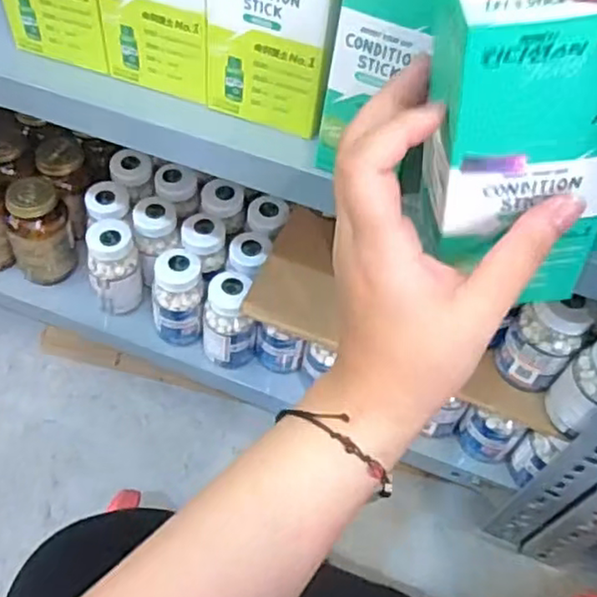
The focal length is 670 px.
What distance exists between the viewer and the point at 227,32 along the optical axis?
372 mm

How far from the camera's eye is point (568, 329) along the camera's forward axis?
0.49 meters

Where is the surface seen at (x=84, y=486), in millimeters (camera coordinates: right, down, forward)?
(-225, 196, 706)

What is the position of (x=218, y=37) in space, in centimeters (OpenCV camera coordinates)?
(-4.6, -15.1, 37.6)

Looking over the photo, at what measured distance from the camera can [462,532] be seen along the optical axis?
27.90 inches

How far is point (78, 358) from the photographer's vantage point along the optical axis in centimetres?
77.7

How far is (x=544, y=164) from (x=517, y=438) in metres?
0.38

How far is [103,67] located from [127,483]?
1.489 ft

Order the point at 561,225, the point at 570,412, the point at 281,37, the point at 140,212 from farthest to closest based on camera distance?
the point at 140,212
the point at 570,412
the point at 281,37
the point at 561,225

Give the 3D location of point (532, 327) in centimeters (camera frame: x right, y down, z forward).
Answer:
(17.4, 2.1, 51.0)

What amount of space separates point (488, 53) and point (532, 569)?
1.998 feet

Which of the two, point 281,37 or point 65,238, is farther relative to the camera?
point 65,238

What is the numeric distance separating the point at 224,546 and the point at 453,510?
472 millimetres

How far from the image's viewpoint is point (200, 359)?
0.67 m

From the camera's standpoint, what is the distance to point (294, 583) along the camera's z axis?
12.00 inches

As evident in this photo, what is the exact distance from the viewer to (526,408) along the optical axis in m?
0.56

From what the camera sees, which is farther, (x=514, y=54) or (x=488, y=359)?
(x=488, y=359)

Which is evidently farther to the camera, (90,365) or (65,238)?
(90,365)

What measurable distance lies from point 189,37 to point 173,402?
470 mm

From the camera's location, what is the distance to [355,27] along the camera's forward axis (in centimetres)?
32.0

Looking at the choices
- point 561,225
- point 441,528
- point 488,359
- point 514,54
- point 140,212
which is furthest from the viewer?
point 441,528

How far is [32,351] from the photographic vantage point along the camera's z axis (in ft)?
2.58

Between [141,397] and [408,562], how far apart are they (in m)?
0.33
